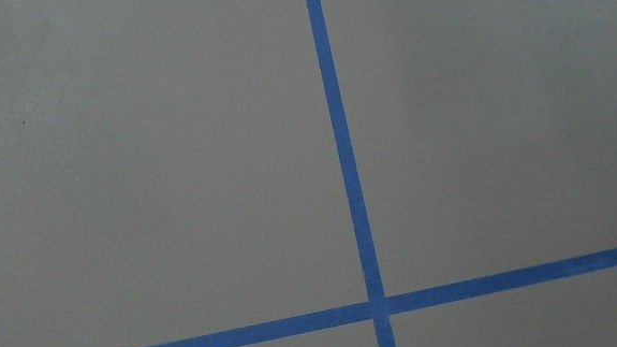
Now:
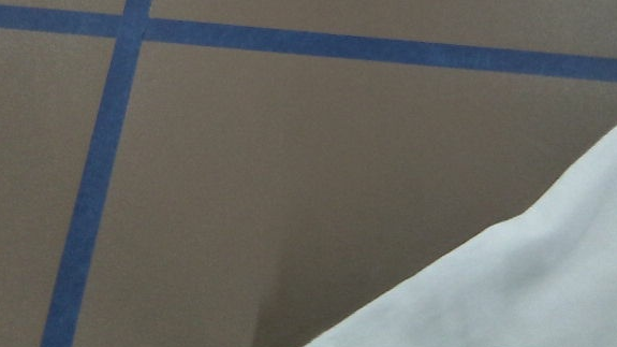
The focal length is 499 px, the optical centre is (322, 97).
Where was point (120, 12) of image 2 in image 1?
[366, 299]
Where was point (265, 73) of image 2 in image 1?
[469, 311]
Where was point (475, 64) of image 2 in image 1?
[592, 264]
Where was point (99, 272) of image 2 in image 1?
out of view
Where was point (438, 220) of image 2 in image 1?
out of view
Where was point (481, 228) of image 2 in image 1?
out of view
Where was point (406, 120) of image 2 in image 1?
[564, 316]
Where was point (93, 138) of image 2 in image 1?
out of view
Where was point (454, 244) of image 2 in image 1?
out of view
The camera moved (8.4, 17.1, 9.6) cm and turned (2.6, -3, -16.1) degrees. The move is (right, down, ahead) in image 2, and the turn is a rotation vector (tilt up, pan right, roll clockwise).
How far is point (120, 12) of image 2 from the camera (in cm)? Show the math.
In image 1: (366, 299)
Lens distortion: small
Corrected for the turn = (366, 299) rotated by (-2.6, 3, 16.1) degrees = (331, 334)
Shift in y = 334 − 12 = 322 px
Pixels from centre = 334 − 97 = 237 px
Depth = (focal length × move down − pixels from centre × move ahead) / shift = (499 × 17.1 − 237 × 9.6) / 322 = (8532.9 − 2275.2) / 322 = 6257.7 / 322 = 19.4 cm
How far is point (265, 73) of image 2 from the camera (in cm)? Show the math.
In image 1: (469, 311)
Lens distortion: small
Corrected for the turn = (469, 311) rotated by (-2.6, 3, 16.1) degrees = (430, 379)
Shift in y = 379 − 73 = 306 px
Pixels from centre = 379 − 97 = 282 px
Depth = (focal length × move down − pixels from centre × move ahead) / shift = (499 × 17.1 − 282 × 9.6) / 306 = (8532.9 − 2707.2) / 306 = 5825.7 / 306 = 19.0 cm
